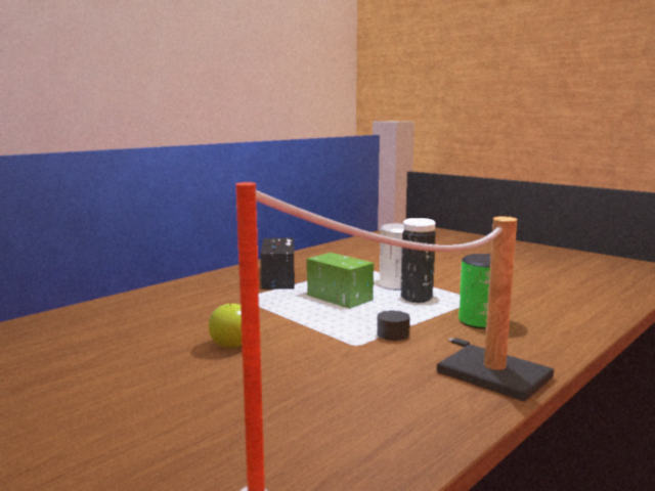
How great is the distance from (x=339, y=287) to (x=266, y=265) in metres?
0.17

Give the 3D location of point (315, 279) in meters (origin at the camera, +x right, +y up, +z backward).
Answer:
(-0.022, -0.064, -1.095)

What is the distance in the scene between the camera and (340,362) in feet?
2.71

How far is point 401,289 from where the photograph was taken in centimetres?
108.8

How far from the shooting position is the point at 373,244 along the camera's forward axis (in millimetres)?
1529

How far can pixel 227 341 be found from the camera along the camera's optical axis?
851mm

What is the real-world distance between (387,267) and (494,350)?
1.324 ft

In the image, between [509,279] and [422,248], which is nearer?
[422,248]

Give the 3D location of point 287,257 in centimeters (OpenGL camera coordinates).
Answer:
(-7.9, -2.3, -114.1)

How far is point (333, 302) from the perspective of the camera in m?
1.07

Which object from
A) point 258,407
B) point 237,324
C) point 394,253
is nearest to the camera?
point 258,407

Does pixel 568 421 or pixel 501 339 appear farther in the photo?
pixel 568 421

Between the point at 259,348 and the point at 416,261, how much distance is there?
0.65 m

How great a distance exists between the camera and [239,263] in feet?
1.39

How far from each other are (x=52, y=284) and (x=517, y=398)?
0.91m

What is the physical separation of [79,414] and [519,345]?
61.6 cm

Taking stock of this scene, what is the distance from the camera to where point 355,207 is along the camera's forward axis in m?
1.82

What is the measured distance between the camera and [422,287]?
1.06 m

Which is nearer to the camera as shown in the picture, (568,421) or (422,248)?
(422,248)

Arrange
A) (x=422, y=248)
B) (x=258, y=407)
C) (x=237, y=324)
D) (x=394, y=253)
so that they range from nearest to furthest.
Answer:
1. (x=258, y=407)
2. (x=422, y=248)
3. (x=237, y=324)
4. (x=394, y=253)

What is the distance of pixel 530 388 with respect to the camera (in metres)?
0.72

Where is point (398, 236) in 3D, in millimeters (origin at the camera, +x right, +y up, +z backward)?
(136, 17, -1121)

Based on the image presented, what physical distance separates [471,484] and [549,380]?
0.758 ft
